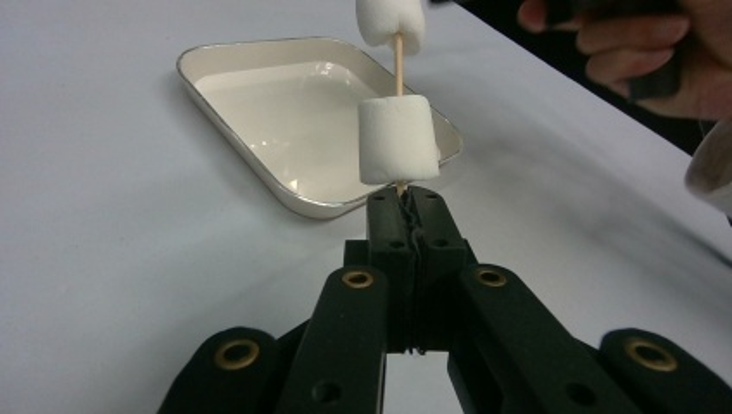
Estimate the distance between the camera and pixel (247, 301). (in meters) Just the number.
Answer: 0.157
Estimate the distance between the camera and pixel (498, 207). (in meters) Just the number.
Answer: 0.256
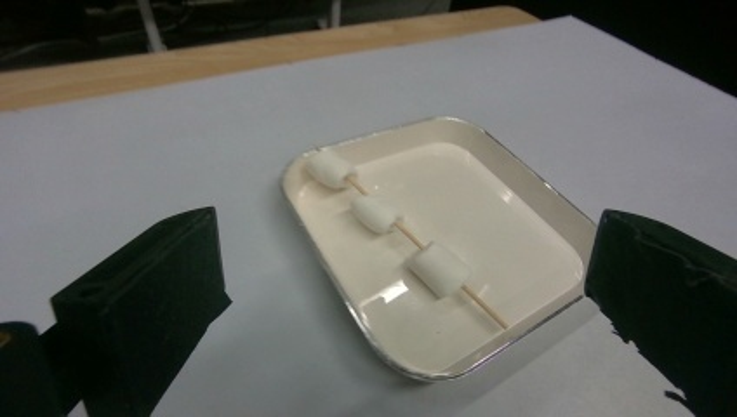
Estimate the distance between the camera and the tray located at (522, 209). (in meters) Just the number.
Answer: 0.241
Estimate the distance between the camera and the skewer located at (376, 212). (in meters) Just the number.
Answer: 0.209
